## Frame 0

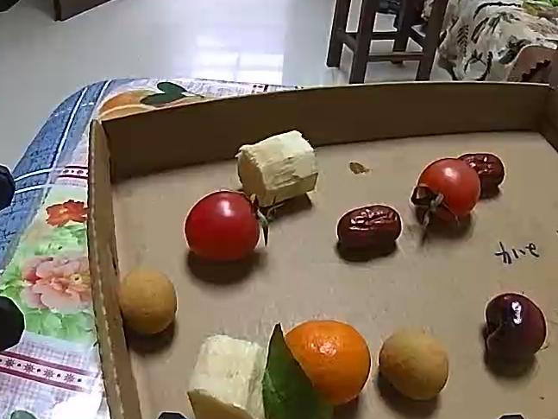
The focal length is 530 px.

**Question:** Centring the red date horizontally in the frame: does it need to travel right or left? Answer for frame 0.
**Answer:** Left.

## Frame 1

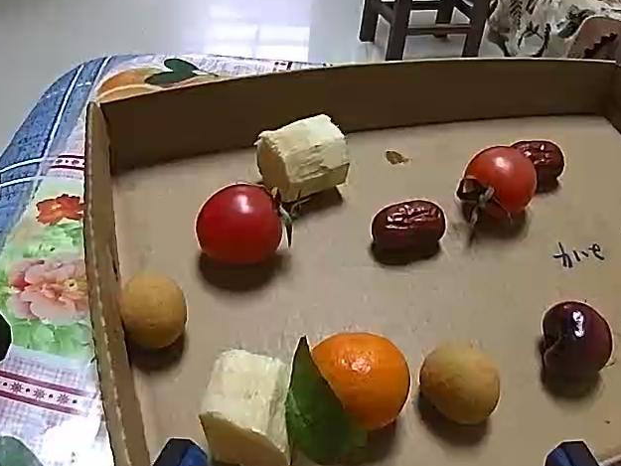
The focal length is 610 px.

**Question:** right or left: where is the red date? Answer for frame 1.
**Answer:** Right.

